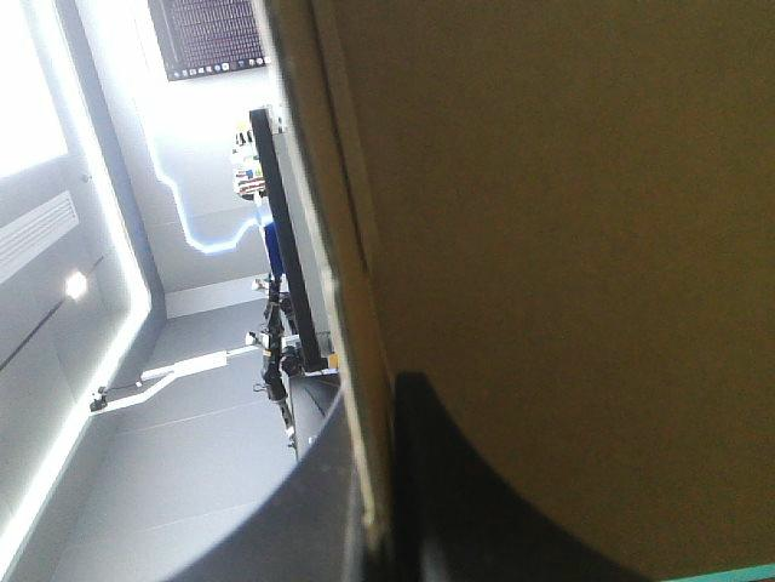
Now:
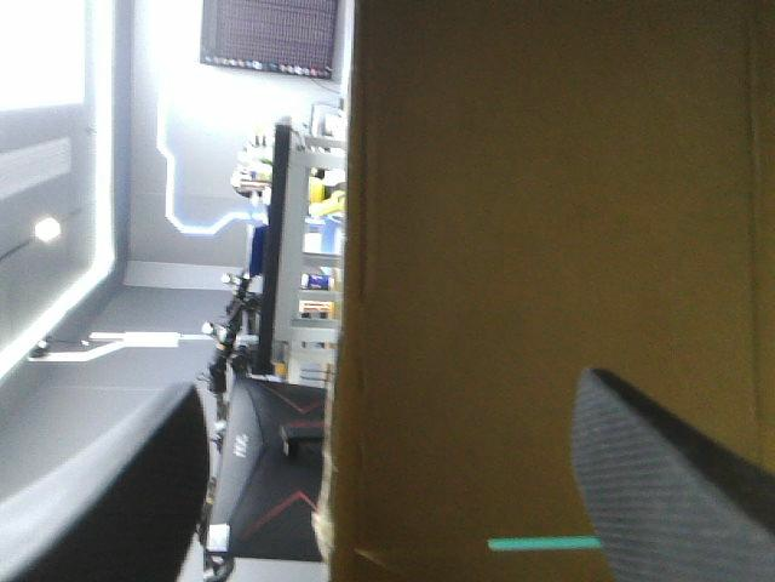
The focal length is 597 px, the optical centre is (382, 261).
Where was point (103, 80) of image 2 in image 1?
[83, 126]
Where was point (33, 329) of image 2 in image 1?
[93, 384]
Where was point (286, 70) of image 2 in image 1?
[253, 64]
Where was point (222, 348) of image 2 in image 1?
[269, 354]
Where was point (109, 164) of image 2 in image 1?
[115, 206]
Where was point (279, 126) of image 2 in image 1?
[252, 113]
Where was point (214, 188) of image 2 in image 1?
[219, 201]
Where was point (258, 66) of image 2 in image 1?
[226, 67]
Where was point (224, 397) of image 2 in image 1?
[287, 401]
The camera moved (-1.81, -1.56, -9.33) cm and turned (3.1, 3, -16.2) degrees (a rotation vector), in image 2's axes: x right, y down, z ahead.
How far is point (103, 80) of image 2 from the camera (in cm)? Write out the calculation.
In image 1: (83, 126)
Lens distortion: small
With the camera's turn undone = (83, 126) rotated by (-3.1, -3, 16.2) degrees = (94, 73)
Parallax in x = 94 − 103 = -9 px, too small to triangulate
Estimated depth ≈ 396.5 cm
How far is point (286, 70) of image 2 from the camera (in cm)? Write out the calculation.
In image 1: (253, 64)
Lens distortion: small
With the camera's turn undone = (253, 64) rotated by (-3.1, -3, 16.2) degrees = (278, 65)
Parallax in x = 278 − 286 = -8 px, too small to triangulate
Estimated depth ≈ 441.4 cm
